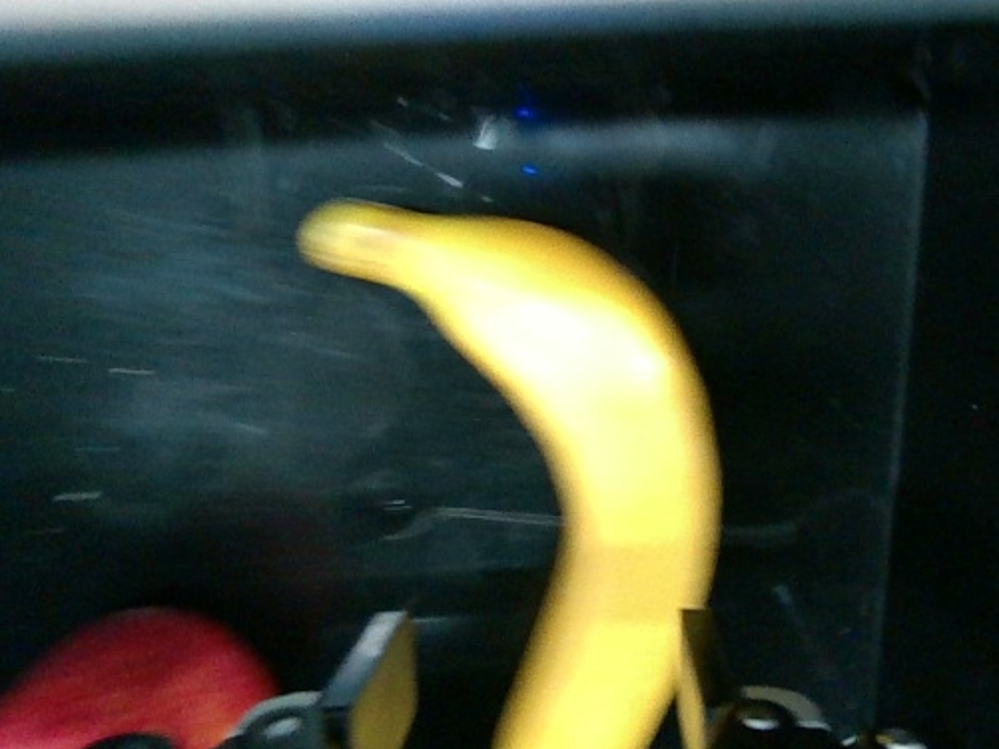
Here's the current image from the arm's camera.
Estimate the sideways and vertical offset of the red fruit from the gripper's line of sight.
left: 10 cm / down: 2 cm
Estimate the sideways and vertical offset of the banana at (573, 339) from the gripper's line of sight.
right: 1 cm / up: 7 cm
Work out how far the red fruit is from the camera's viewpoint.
20 cm
